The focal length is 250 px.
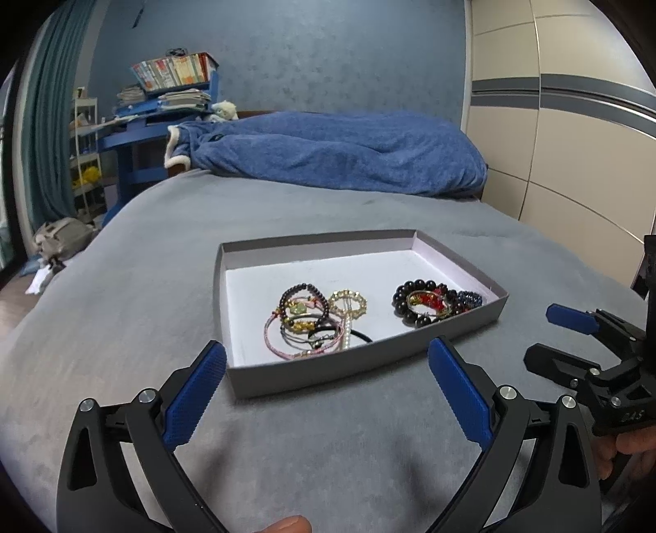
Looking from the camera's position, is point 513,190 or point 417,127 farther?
point 513,190

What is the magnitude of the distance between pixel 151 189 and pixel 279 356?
25.16 inches

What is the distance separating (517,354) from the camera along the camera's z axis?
0.651 ft

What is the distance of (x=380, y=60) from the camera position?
1353 mm

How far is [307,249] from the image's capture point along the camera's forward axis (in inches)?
12.92

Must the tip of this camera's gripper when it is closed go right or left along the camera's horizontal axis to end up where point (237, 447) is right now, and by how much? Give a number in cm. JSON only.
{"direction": "left", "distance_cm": 5.5}

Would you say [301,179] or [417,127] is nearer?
[301,179]

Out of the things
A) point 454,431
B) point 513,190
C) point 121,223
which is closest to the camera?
point 454,431

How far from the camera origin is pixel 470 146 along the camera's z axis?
36.71 inches

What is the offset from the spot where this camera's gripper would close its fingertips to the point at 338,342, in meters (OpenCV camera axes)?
(0.009, 0.026, 0.078)

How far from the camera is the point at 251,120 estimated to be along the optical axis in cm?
110.3

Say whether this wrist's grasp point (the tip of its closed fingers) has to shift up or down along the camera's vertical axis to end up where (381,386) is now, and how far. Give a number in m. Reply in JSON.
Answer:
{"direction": "down", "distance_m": 0.052}

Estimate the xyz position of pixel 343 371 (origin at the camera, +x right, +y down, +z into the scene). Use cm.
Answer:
(1.1, 7.2, 17.0)

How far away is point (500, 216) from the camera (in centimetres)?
79.4

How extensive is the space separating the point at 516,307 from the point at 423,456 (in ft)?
0.87

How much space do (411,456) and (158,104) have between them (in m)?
1.76

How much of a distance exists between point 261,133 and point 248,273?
105.3 cm

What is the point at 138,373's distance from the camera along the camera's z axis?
146 millimetres

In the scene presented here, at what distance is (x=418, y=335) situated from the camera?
0.596 ft

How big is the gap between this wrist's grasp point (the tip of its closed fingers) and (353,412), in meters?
0.07

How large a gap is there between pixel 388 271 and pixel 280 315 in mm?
163

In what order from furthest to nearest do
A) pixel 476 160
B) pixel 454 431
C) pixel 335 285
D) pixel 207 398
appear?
pixel 476 160, pixel 335 285, pixel 454 431, pixel 207 398

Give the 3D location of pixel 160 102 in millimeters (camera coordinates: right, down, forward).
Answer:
(-901, -905, 897)

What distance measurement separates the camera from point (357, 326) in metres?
0.23

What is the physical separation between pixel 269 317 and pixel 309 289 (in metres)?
0.06

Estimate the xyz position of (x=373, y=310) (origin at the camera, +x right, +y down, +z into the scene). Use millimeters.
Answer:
(47, 40, 254)
